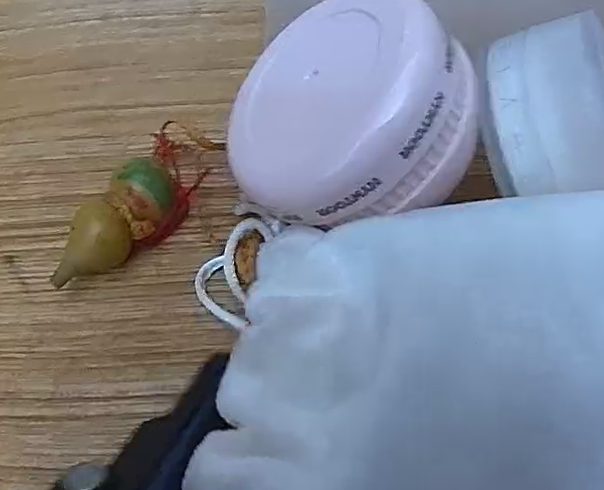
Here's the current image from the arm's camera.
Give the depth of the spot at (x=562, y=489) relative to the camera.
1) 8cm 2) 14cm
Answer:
1)
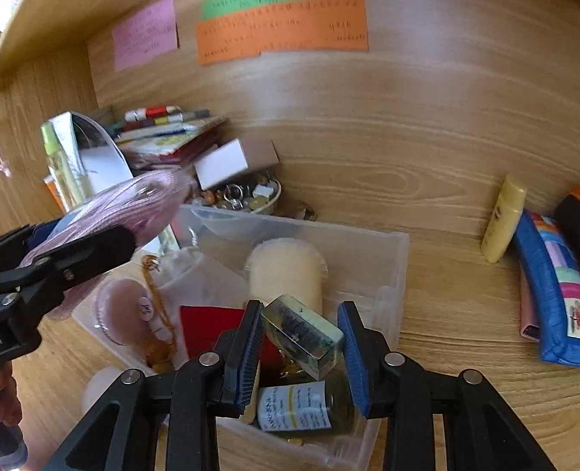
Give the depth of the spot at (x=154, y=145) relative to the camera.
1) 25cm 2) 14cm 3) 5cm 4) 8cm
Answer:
1)
